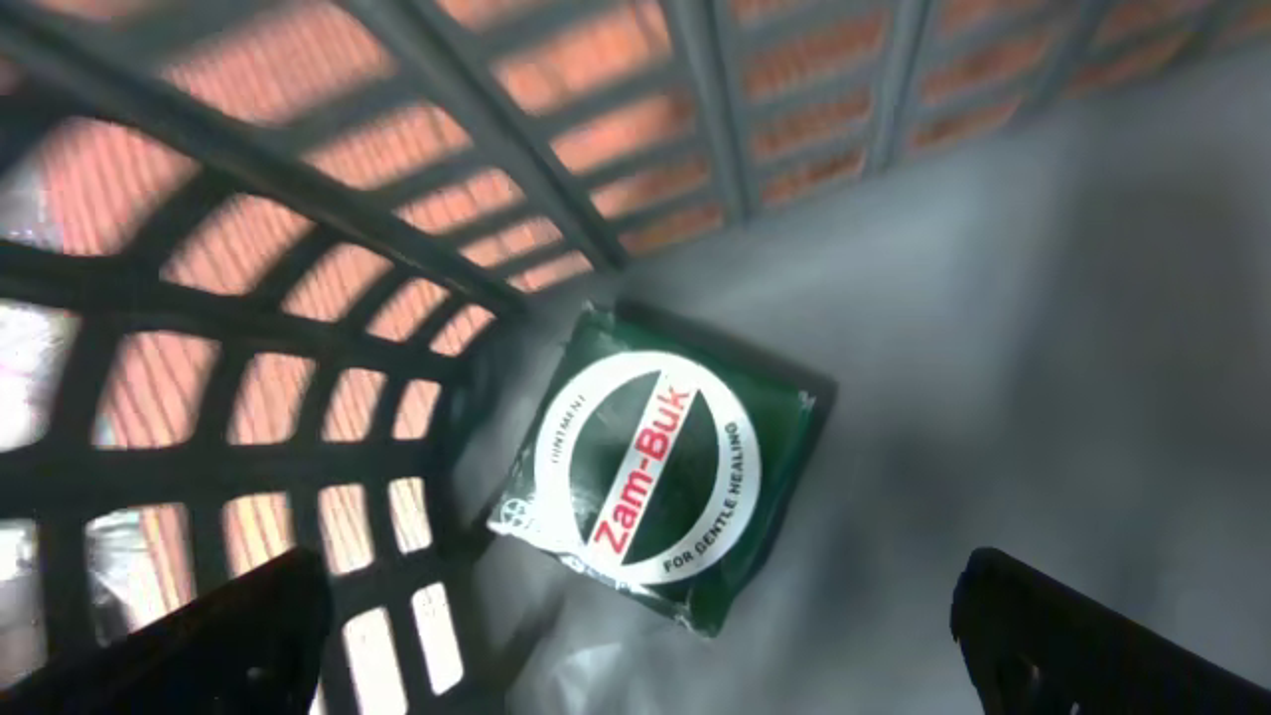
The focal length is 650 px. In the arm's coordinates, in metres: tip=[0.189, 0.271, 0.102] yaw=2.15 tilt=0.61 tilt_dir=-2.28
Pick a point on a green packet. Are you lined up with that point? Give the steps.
Green packet: at (682, 418)
Where the gripper would land if lowered straight down: (686, 531)
Error right in the picture: about 0.000 m
Error up in the picture: about 0.027 m
Picture right, in the arm's axes = (cos(yaw), sin(yaw)) = (cos(2.15), sin(2.15)) = (-0.547, 0.837)
Picture up, in the arm's axes = (-sin(yaw), cos(yaw)) = (-0.837, -0.547)
Move = error right * picture right + error up * picture up = 0.000 * (-0.547, 0.837) + 0.027 * (-0.837, -0.547) = (-0.023, -0.015) m
New position = tip + move = (0.189, 0.271) + (-0.023, -0.015) = (0.166, 0.256) m
Length of the move = sqrt((-0.023)^2 + (-0.015)^2) = 0.027 m
Lined up (within 0.02 m)? 0.027 >= 0.02, so no
